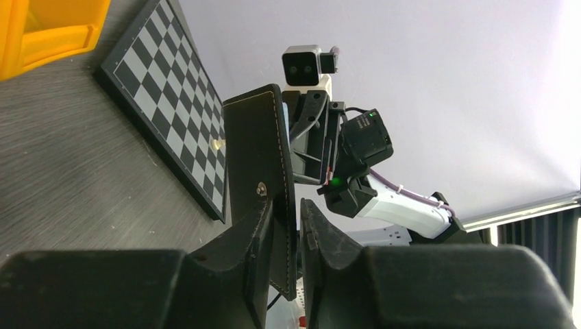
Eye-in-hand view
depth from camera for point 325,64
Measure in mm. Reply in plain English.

Point 325,64 has a depth from the camera of 340 mm.

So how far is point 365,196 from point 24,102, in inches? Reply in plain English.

Taking depth into account, point 365,196 and point 24,102 are 16 in apart.

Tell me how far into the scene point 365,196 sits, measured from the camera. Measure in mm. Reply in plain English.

From the viewpoint of this photo, point 365,196 is 436 mm away.

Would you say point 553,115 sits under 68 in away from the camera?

Yes

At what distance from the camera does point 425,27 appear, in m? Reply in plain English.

Point 425,27 sits 0.70 m from the camera.

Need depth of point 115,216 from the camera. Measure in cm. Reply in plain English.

From the viewpoint of this photo, point 115,216 is 30 cm away.

